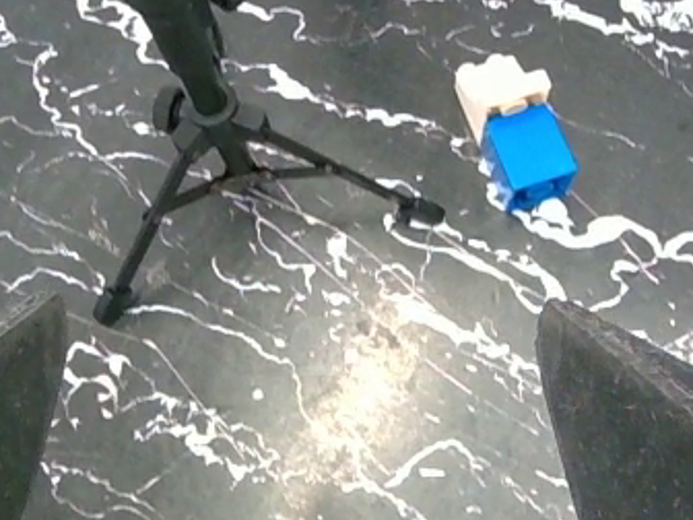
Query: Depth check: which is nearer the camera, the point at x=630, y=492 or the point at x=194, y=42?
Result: The point at x=630, y=492.
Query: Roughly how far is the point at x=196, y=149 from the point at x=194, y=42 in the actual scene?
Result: They're about 6.9 cm apart.
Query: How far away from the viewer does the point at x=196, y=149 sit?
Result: Roughly 35.5 cm.
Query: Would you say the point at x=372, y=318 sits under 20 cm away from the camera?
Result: No.
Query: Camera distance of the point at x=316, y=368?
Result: It's about 39.6 cm away.
